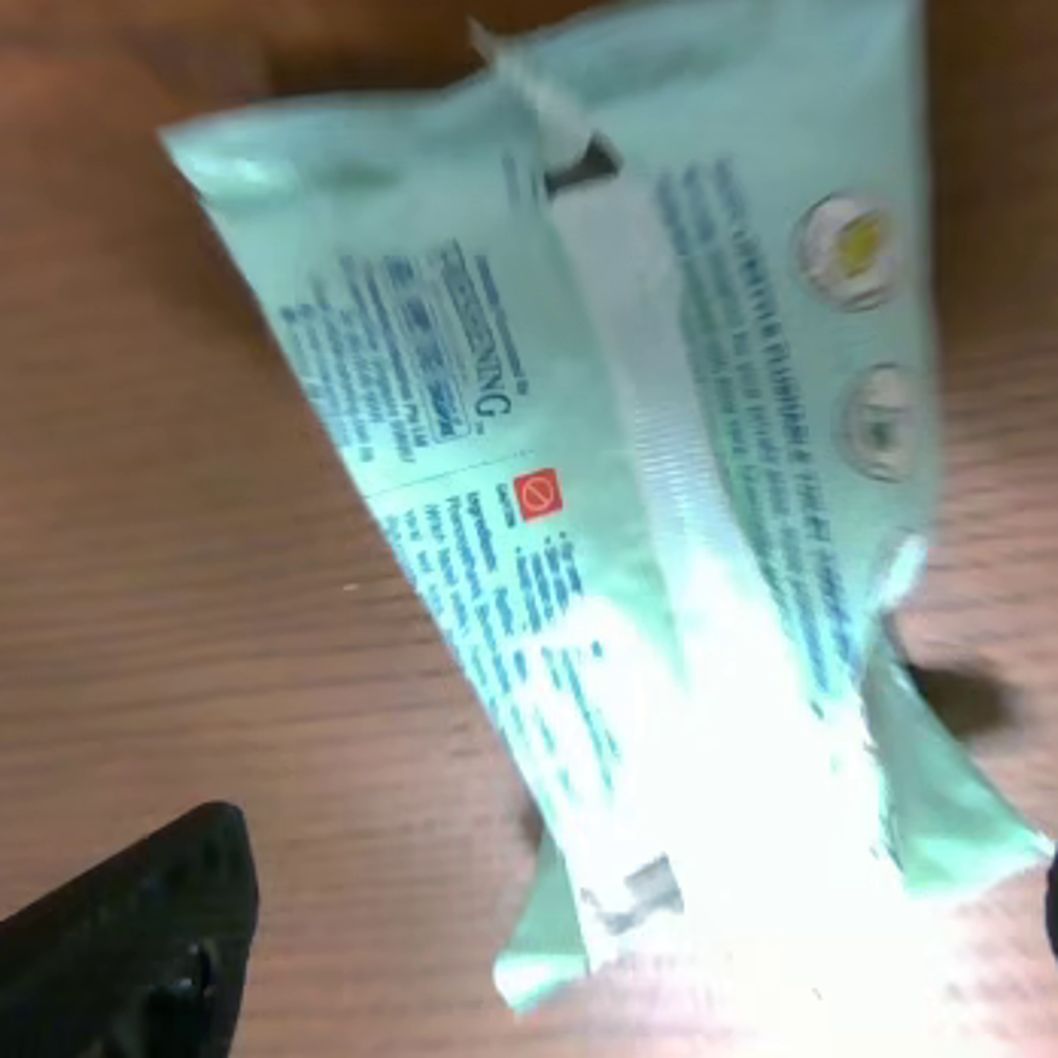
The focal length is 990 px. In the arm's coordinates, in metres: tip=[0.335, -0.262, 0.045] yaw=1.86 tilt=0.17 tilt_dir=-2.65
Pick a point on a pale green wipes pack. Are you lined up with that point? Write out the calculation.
Pale green wipes pack: pixel (579, 253)
Where the gripper would land: (641, 742)
Offset right in the image ≈ -0.008 m
Offset up in the image ≈ 0.055 m
Image right, in the arm's axes = (cos(yaw), sin(yaw)) = (cos(1.86), sin(1.86)) = (-0.285, 0.958)
Image up, in the arm's axes = (-sin(yaw), cos(yaw)) = (-0.958, -0.285)
Move = offset right × image right + offset up × image up = -0.008 × (-0.285, 0.958) + 0.055 × (-0.958, -0.285) = (-0.050, -0.023) m
Target = tip + move = (0.335, -0.262) + (-0.050, -0.023) = (0.285, -0.285) m
Distance to move = √((-0.050)² + (-0.023)²) = 0.055 m
Lined up (within 0.02 m)? 0.055 ≥ 0.02, so no
